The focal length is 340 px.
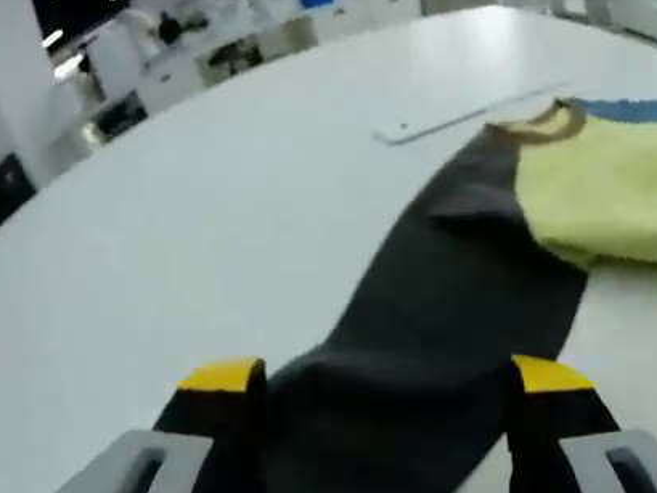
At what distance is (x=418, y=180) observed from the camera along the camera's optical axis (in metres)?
0.290

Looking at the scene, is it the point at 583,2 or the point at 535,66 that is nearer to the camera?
the point at 535,66

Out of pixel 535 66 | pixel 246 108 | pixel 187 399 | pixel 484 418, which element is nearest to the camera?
pixel 187 399

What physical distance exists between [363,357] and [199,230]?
224 mm

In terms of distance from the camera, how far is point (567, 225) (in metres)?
0.174

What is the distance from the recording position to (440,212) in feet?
0.822

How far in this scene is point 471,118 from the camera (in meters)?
0.345

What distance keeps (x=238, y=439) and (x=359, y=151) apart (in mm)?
318

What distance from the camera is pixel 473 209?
238 mm

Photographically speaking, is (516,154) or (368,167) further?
(368,167)

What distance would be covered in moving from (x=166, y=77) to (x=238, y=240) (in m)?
1.936

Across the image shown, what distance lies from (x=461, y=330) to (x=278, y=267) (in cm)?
14.4

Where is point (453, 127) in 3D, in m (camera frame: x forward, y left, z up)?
(0.339, -0.135, 0.130)

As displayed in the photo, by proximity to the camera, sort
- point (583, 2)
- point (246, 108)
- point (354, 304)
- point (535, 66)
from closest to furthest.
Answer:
1. point (354, 304)
2. point (535, 66)
3. point (246, 108)
4. point (583, 2)

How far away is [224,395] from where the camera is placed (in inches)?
3.51

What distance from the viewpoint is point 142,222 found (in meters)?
0.381

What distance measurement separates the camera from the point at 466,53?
1.668ft

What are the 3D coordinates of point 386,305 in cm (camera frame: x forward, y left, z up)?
(20.9, -3.5, -3.7)

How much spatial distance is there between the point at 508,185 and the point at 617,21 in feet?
16.321

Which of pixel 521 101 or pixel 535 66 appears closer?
pixel 521 101

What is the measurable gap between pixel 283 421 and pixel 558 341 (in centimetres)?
15.7

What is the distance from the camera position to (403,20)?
6.317 feet

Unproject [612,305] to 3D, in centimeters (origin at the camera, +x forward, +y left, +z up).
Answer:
(15.4, -17.1, -4.2)
